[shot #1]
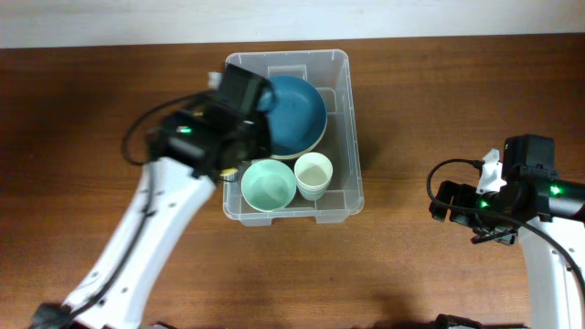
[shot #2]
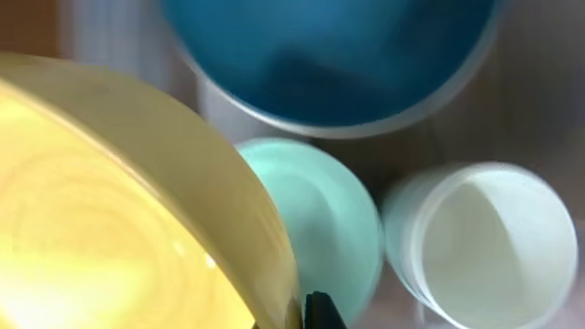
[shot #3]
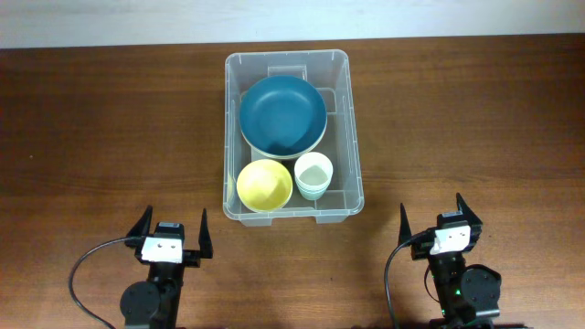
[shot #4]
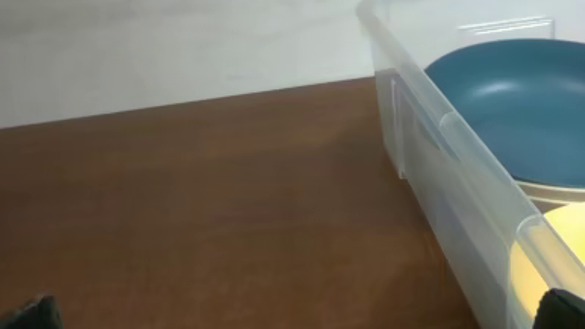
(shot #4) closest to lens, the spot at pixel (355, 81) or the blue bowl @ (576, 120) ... the blue bowl @ (576, 120)
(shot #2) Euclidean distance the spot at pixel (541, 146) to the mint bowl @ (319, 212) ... 186 millimetres
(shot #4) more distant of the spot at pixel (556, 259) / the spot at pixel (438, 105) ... the spot at pixel (438, 105)
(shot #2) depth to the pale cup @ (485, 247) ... 236 millimetres
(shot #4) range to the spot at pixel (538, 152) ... 387 millimetres
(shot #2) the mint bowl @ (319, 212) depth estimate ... 313 millimetres
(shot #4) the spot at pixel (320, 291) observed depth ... 333 millimetres
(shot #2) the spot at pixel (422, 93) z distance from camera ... 295 millimetres
